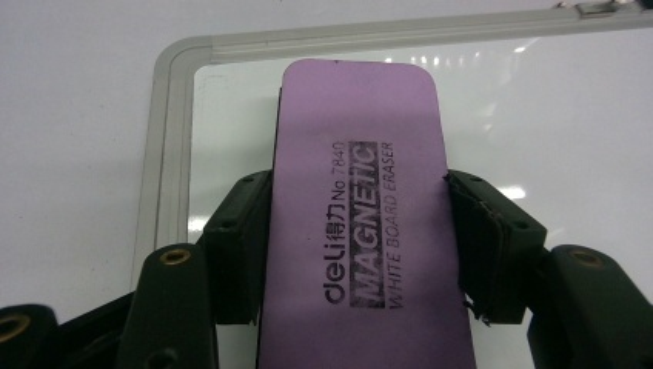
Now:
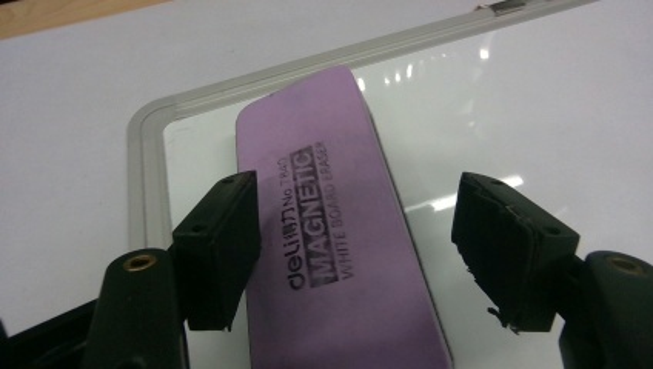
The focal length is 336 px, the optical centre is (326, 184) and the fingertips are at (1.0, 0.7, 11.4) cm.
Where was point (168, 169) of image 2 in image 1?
[195, 118]
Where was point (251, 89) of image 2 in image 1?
[298, 47]
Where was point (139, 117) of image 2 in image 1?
[170, 53]
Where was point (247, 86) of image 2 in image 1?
[293, 42]
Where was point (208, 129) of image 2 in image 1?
[245, 82]
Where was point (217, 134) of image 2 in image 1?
[254, 90]
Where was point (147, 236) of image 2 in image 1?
[161, 186]
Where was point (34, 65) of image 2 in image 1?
out of view
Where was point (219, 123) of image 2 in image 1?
[258, 78]
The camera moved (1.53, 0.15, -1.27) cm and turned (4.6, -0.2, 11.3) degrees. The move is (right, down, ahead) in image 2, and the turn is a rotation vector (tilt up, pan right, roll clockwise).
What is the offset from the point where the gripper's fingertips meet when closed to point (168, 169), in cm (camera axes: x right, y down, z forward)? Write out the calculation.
Match in image 1: (195, 118)
Lens distortion: small
With the camera's turn undone = (195, 118) rotated by (-4.6, 0.2, -11.3) degrees = (190, 172)
Disparity in x = 190 − 168 = 22 px
Pixels from centre = 190 − 326 = -136 px
Depth = (focal length × move right − pixels from centre × move ahead) ÷ disparity = (336 × 1.53 − (-136) × (-1.27)) ÷ 22 = (514.08 − 172.72) ÷ 22 = 341.36 ÷ 22 = 15.5 cm
Right of the camera = (x − centre x) × depth ÷ focal length = (168 − 326) × 15.5 ÷ 336 = -7.3 cm
Down from the camera = (y − centre y) × depth ÷ focal length = (169 − 184) × 15.5 ÷ 336 = -0.7 cm
Offset = (right, down, depth) − fingertips = (-7.3, -0.7, 15.5) − (1.0, 0.7, 11.4) = (-8.3, -1.4, 4.1) cm
Between the fingers? no
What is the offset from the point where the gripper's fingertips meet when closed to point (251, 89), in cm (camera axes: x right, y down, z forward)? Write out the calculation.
Match in image 1: (298, 47)
Lens distortion: small
With the camera's turn undone = (298, 47) rotated by (-4.6, 0.2, -11.3) degrees = (277, 85)
Disparity in x = 277 − 251 = 26 px
Pixels from centre = 277 − 326 = -49 px
Depth = (focal length × move right − pixels from centre × move ahead) ÷ disparity = (336 × 1.53 − (-49) × (-1.27)) ÷ 26 = (514.08 − 62.23) ÷ 26 = 451.85 ÷ 26 = 17.4 cm
Right of the camera = (x − centre x) × depth ÷ focal length = (251 − 326) × 17.4 ÷ 336 = -3.9 cm
Down from the camera = (y − centre y) × depth ÷ focal length = (89 − 184) × 17.4 ÷ 336 = -4.9 cm
Offset = (right, down, depth) − fingertips = (-3.9, -4.9, 17.4) − (1.0, 0.7, 11.4) = (-4.9, -5.6, 6.0) cm
Between the fingers? no
